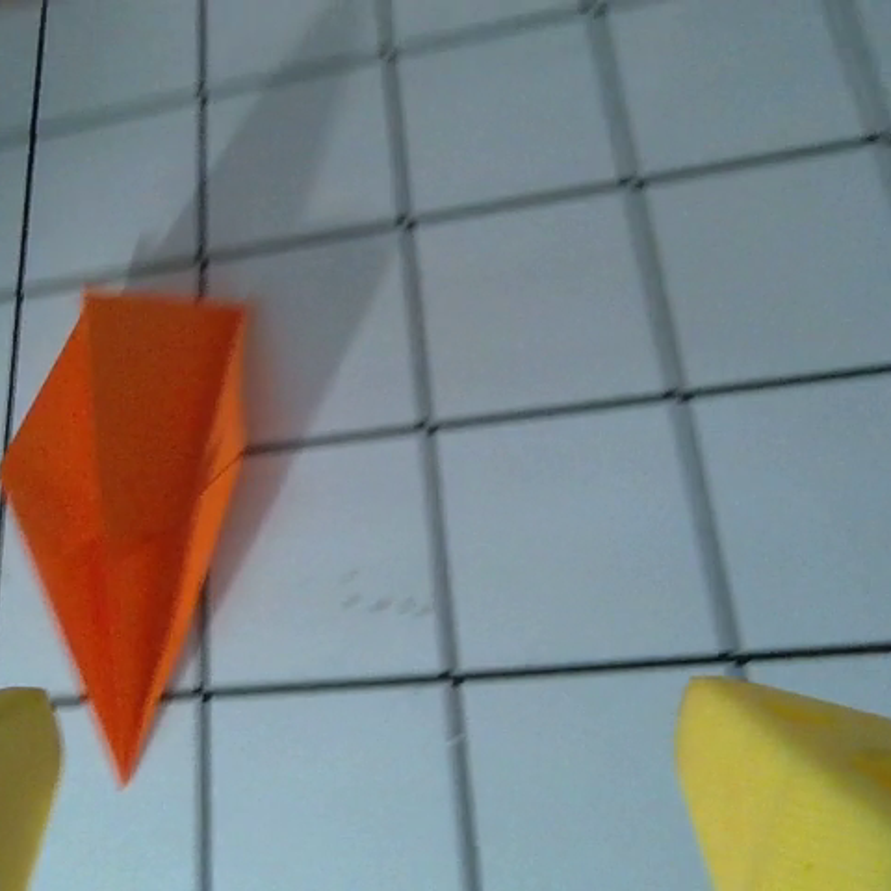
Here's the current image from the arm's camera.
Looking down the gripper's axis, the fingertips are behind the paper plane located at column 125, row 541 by 17 centimeters.
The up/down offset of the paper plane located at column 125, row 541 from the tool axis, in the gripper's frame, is 9 centimeters down.
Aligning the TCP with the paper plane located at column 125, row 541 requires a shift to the left.
